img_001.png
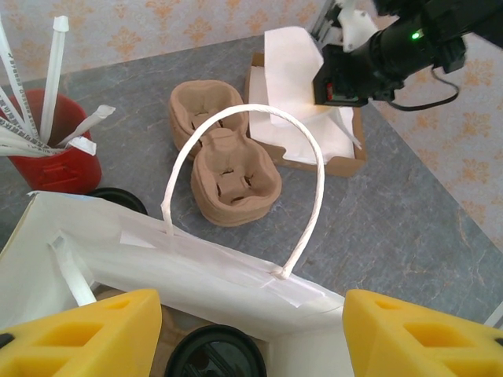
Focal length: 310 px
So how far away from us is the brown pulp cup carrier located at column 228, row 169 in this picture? 17.5 inches
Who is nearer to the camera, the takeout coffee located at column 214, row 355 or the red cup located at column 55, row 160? The takeout coffee
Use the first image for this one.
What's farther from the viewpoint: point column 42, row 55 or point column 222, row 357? Point column 42, row 55
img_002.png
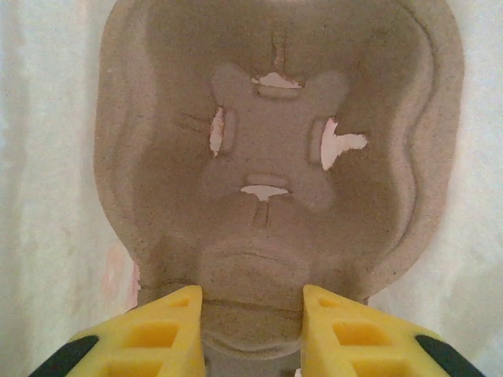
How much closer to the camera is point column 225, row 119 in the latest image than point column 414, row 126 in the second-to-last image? 22.0 inches
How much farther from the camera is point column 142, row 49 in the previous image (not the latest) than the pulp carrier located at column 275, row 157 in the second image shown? 17.2 inches
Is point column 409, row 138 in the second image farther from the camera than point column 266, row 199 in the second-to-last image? Nope
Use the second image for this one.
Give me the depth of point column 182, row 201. 4.3 inches
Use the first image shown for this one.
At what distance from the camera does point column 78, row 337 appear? 2.8 inches
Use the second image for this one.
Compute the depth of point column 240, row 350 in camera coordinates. 3.4 inches
